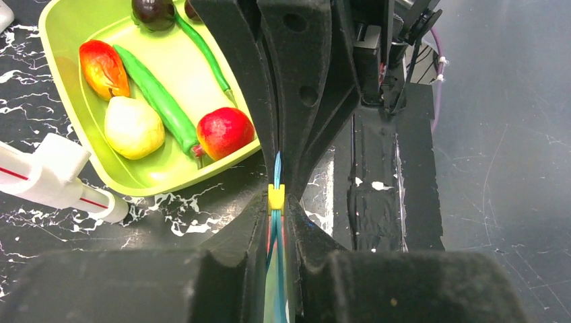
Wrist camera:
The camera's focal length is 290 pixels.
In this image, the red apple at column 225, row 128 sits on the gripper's left.
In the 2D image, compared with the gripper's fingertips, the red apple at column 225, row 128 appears higher.
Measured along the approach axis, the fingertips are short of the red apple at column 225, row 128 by 18.5 cm.
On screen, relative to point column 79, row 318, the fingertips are higher.
